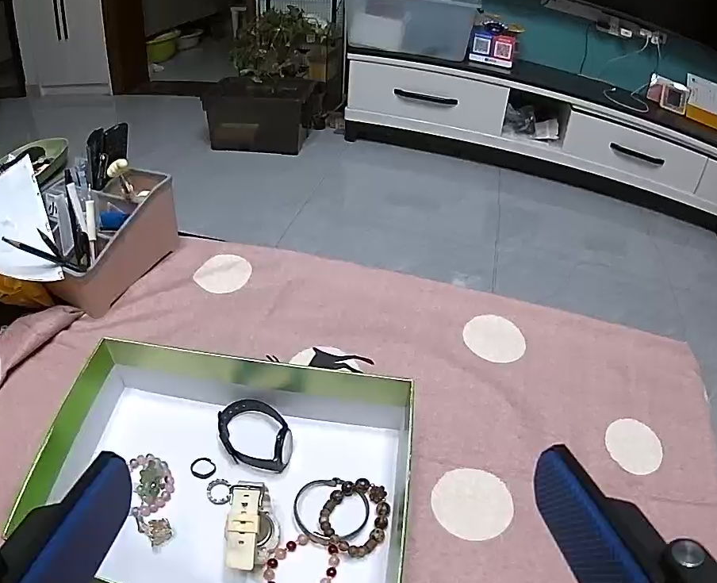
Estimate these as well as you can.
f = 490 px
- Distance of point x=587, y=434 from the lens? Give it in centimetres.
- Roughly 43.2 centimetres from the viewpoint.
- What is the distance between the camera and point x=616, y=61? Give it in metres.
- The depth is 1.648 metres.
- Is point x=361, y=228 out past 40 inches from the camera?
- Yes.
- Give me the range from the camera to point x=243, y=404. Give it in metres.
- I'd say 0.411 metres.
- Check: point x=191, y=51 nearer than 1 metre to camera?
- No.
